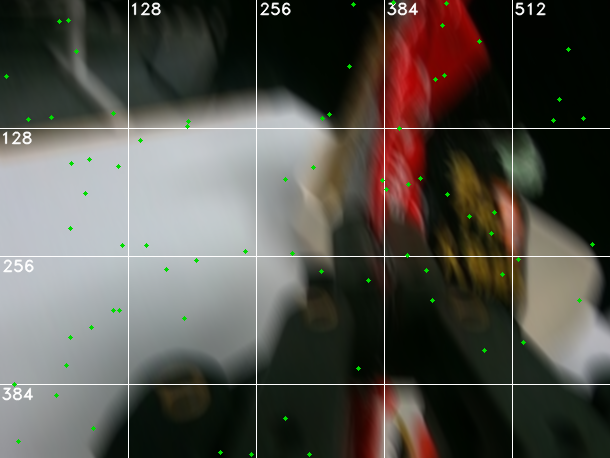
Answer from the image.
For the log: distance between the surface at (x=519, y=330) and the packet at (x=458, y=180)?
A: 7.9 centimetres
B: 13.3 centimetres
A
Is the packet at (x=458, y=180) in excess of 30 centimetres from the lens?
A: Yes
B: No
B
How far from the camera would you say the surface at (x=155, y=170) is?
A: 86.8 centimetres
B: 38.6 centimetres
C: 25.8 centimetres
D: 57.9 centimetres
B
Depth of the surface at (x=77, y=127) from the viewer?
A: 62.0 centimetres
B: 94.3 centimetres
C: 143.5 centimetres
C
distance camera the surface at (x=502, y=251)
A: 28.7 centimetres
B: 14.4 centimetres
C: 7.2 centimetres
B
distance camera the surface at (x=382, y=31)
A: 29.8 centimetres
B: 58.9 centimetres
A
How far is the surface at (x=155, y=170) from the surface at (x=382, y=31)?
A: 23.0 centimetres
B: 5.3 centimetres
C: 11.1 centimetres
A
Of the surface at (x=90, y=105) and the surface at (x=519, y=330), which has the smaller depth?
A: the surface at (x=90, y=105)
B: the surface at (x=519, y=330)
B
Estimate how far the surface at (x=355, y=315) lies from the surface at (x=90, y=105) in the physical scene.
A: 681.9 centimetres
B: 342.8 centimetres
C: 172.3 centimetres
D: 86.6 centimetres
C
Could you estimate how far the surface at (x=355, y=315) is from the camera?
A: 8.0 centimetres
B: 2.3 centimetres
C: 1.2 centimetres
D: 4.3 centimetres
A
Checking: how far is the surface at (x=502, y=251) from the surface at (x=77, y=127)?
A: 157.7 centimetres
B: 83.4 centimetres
A
